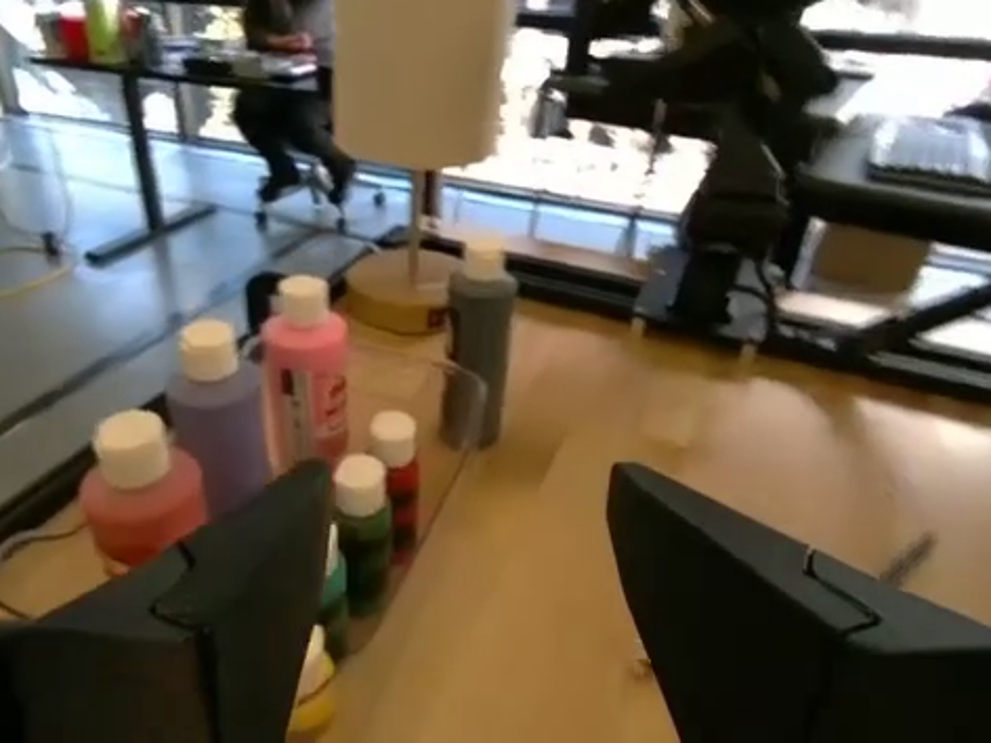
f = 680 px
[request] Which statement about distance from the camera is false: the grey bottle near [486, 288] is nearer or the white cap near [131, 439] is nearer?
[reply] the grey bottle is nearer
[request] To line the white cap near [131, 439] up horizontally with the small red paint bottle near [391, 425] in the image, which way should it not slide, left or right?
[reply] left
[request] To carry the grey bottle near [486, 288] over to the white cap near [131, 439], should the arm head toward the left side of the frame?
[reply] yes
